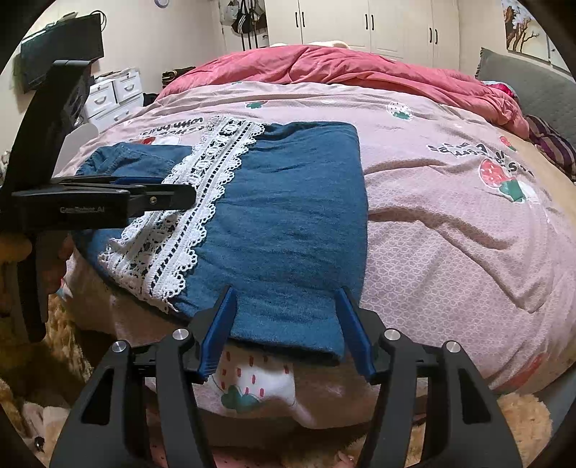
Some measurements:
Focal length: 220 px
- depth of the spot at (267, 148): 19.8 centimeters
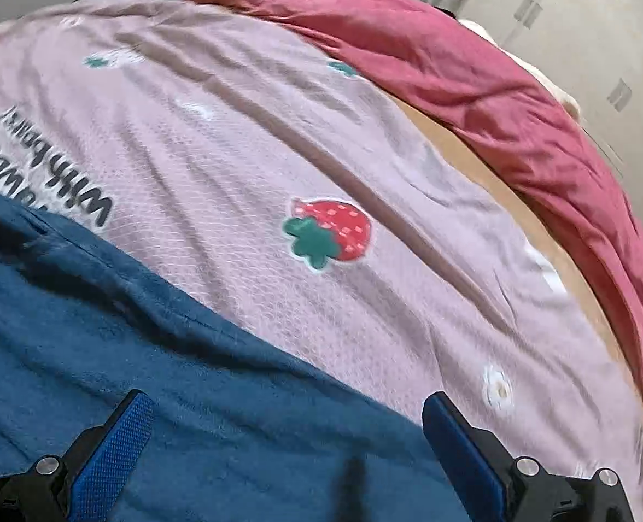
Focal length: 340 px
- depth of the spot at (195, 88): 25.6 centimeters
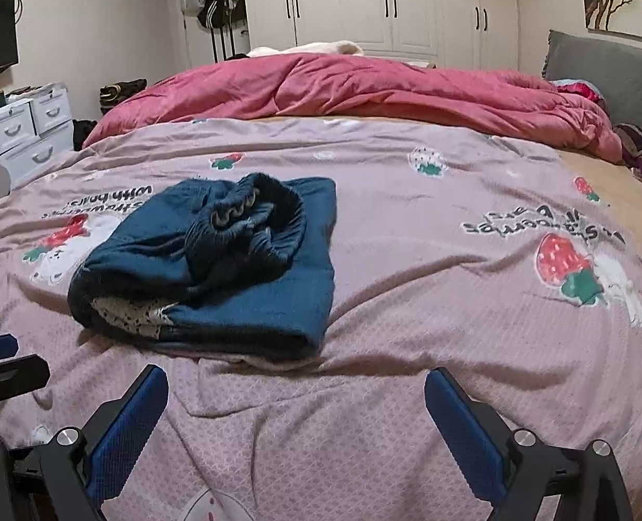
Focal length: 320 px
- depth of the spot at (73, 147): 128.3 centimeters
